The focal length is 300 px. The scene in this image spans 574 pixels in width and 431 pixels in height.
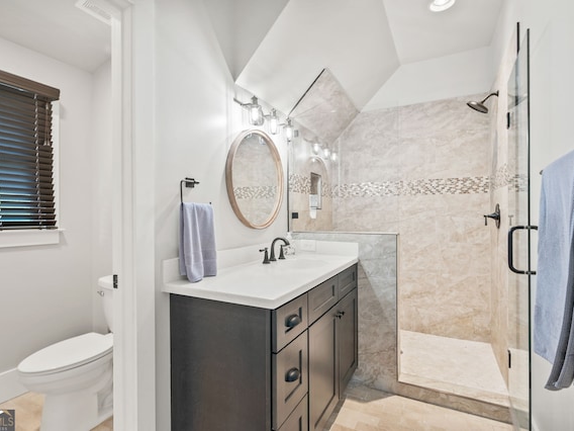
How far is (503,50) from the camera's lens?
2.24 m

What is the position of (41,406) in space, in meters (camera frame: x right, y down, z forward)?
(-1.62, 1.26, 1.93)

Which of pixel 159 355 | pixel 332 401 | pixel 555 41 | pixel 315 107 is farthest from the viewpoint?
pixel 315 107

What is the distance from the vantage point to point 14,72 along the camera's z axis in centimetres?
203

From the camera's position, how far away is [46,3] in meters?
1.73

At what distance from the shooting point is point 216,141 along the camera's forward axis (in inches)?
71.2

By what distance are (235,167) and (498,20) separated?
2.44m

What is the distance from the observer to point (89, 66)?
2.38 metres

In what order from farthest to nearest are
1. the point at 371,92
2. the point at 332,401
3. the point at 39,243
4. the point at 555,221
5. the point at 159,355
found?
1. the point at 371,92
2. the point at 39,243
3. the point at 332,401
4. the point at 159,355
5. the point at 555,221

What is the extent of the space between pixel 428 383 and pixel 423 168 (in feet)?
6.54

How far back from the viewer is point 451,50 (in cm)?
303

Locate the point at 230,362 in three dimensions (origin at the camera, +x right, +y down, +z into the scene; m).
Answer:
(-0.24, 0.62, 1.26)

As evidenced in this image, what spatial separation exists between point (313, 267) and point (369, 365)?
0.91 meters

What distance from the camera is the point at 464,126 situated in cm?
302

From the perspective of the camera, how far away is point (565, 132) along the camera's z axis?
1122mm

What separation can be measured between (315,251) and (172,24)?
1.80 m

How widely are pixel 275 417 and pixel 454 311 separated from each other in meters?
2.54

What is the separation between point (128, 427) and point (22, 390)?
4.60 feet

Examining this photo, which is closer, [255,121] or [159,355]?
[159,355]

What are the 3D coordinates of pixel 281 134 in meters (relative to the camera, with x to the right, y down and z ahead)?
(-0.05, -0.69, 2.57)

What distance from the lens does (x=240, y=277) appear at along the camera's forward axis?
1617 mm

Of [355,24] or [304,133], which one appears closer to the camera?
[355,24]

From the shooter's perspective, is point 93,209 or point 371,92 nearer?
point 93,209
